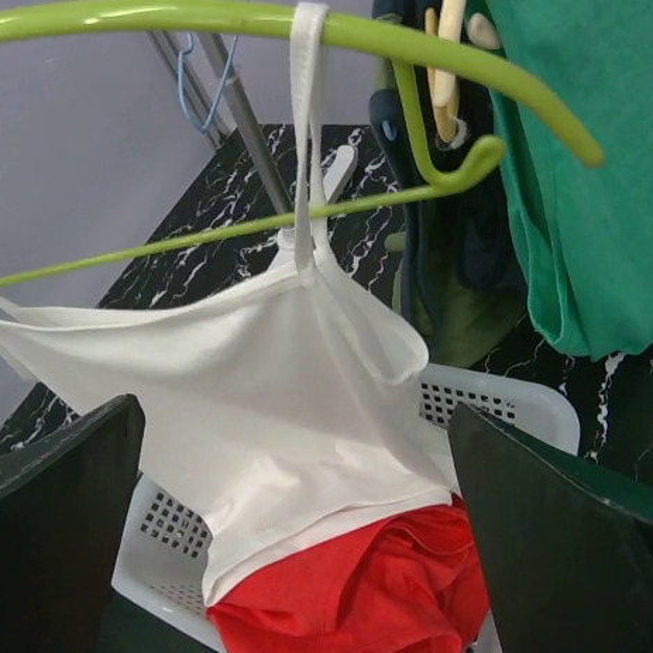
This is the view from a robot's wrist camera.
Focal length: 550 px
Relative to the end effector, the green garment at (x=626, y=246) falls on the right.
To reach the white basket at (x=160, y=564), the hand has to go left.
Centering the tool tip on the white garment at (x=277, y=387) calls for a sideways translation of 9 mm to the left.
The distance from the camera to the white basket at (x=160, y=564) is 505 mm.
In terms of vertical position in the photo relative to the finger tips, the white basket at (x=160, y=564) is further down.
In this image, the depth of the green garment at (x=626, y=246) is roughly 413 mm.
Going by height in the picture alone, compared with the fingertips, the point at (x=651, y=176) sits higher.
